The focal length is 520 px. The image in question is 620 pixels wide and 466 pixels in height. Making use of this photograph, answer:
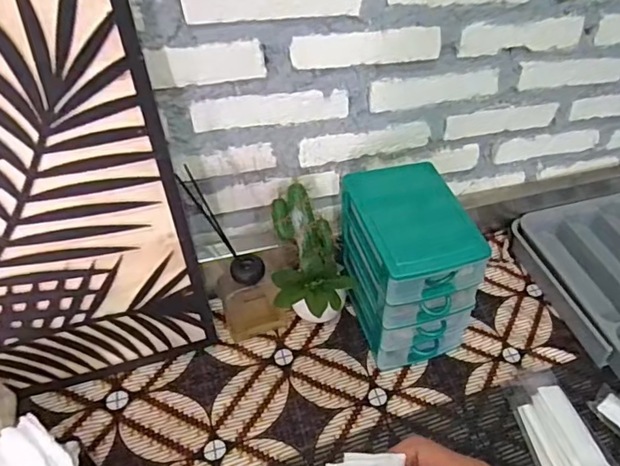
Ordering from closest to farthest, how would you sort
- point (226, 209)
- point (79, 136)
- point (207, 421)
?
point (79, 136) < point (207, 421) < point (226, 209)

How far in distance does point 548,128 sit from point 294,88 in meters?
0.439

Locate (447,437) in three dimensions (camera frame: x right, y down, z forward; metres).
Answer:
(0.181, 0.268, 0.644)

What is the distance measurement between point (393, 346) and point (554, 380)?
0.776 feet

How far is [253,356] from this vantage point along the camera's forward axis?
75.7 centimetres

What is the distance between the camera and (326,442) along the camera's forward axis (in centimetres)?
65.5

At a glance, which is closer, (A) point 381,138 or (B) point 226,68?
(B) point 226,68

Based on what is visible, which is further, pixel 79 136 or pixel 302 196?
pixel 302 196

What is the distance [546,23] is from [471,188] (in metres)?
0.277

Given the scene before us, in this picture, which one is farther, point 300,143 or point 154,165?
point 300,143

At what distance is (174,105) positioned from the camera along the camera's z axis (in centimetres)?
64.0

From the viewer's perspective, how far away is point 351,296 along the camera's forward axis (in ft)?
2.621

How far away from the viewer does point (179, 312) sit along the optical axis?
2.394 feet

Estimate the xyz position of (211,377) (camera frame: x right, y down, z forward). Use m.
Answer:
(-0.126, 0.199, 0.736)

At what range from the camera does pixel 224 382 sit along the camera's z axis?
0.730 m

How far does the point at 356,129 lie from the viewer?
71.9cm

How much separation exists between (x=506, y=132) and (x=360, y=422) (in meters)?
0.494

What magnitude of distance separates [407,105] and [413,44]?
82mm

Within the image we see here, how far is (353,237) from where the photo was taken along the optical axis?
0.737 meters

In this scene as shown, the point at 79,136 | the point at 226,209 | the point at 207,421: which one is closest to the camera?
the point at 79,136

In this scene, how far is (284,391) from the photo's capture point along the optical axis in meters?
0.712

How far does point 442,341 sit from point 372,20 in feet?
1.426

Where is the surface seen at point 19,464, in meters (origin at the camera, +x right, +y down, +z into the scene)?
(-0.266, 0.221, 0.543)
